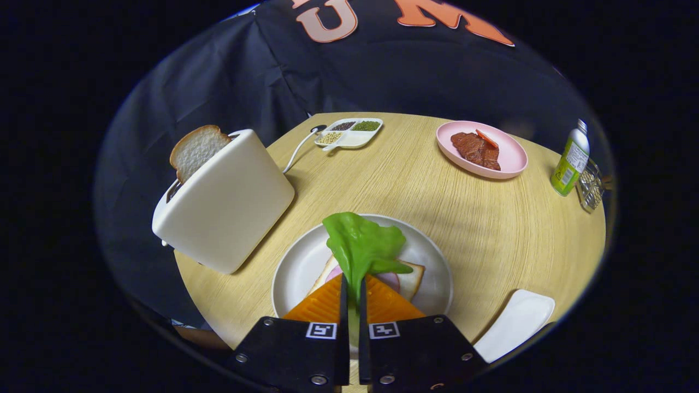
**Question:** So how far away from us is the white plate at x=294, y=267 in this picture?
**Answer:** approximately 8.1 inches

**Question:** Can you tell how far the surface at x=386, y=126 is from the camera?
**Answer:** approximately 17.3 inches

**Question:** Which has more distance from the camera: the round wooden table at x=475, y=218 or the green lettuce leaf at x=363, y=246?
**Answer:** the round wooden table

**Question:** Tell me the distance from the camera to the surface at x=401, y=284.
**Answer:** approximately 6.3 inches

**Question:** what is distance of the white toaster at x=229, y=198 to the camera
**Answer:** approximately 7.6 inches

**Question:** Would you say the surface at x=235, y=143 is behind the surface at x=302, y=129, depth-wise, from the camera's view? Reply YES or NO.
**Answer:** NO

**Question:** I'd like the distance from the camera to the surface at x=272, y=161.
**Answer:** approximately 9.8 inches

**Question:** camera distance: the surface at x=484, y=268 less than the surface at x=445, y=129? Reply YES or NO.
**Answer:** YES

